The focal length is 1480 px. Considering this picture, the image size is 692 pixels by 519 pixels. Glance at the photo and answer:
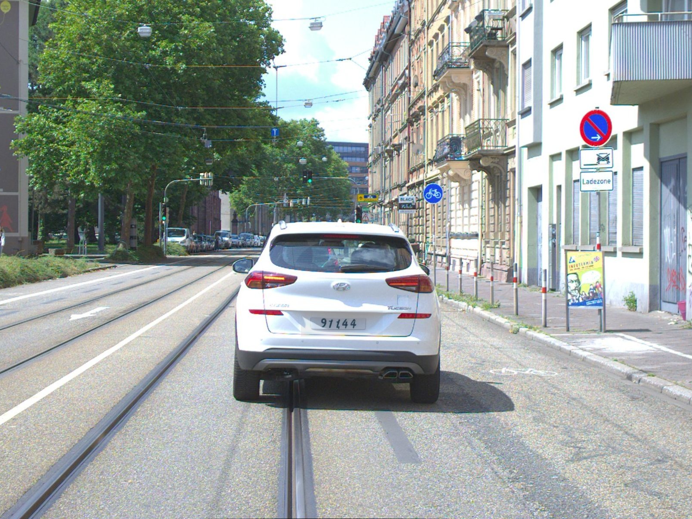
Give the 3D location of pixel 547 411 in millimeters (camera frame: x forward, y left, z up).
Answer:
(12927, -1754, -1308)

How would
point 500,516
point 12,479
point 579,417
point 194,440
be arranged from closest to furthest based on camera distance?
point 500,516
point 12,479
point 194,440
point 579,417

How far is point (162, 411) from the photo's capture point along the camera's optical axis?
12.7 meters

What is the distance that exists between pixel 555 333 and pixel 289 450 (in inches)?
517

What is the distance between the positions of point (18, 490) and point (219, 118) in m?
67.4

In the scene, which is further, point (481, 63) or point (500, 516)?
point (481, 63)

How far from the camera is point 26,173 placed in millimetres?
76991

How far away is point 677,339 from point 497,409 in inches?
356

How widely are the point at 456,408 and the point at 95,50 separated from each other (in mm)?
60590

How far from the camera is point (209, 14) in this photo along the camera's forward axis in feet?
240

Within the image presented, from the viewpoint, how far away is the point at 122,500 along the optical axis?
835 centimetres

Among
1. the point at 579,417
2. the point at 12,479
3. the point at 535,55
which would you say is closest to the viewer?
the point at 12,479

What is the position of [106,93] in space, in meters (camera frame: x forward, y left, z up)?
(71.31, 11.58, 7.95)

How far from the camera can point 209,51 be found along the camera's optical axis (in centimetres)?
7208

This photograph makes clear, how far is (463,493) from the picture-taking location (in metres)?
8.75

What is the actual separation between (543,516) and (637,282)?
2225 centimetres

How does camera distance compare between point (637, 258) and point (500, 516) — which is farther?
point (637, 258)

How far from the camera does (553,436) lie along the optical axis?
1158 cm

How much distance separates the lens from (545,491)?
353 inches

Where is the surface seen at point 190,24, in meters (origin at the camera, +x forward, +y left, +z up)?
(72.65, 7.61, 11.47)

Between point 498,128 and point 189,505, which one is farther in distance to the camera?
point 498,128

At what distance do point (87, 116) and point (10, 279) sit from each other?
29.7 metres

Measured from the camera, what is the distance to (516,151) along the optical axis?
45.8 m
